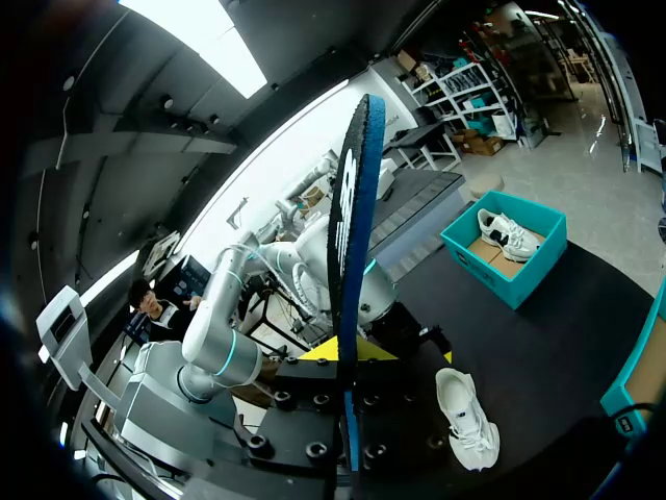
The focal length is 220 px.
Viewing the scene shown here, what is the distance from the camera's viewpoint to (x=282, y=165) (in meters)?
4.24

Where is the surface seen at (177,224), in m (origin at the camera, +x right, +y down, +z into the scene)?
(-4.314, -0.800, 4.201)

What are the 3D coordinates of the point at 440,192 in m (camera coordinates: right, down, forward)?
(0.594, -0.418, 1.298)

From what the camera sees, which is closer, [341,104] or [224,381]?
[224,381]

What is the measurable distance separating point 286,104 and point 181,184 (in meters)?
2.95

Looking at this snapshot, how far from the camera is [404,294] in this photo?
2.885 feet

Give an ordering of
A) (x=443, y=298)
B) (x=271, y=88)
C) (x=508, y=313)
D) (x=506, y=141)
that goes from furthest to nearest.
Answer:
1. (x=271, y=88)
2. (x=506, y=141)
3. (x=443, y=298)
4. (x=508, y=313)

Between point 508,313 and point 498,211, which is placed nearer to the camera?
point 508,313

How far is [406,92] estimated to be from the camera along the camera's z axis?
12.314 ft

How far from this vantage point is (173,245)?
3.96 metres

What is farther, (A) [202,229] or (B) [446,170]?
(A) [202,229]

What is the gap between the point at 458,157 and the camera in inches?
123.10

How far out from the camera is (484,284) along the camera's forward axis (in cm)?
62.9

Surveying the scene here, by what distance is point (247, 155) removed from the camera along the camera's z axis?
3.92 m

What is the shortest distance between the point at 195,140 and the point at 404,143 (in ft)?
11.02

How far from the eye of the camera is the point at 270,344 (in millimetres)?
2937

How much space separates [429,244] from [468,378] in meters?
0.67

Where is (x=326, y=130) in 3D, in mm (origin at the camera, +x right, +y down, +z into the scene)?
(-493, -2661, 4081)

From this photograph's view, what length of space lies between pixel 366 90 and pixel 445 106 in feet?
5.77

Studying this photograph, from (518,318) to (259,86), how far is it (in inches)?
104.20

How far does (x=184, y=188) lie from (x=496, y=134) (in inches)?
254.30

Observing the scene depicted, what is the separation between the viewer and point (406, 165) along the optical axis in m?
4.34

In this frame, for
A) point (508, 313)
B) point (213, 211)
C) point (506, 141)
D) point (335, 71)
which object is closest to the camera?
point (508, 313)
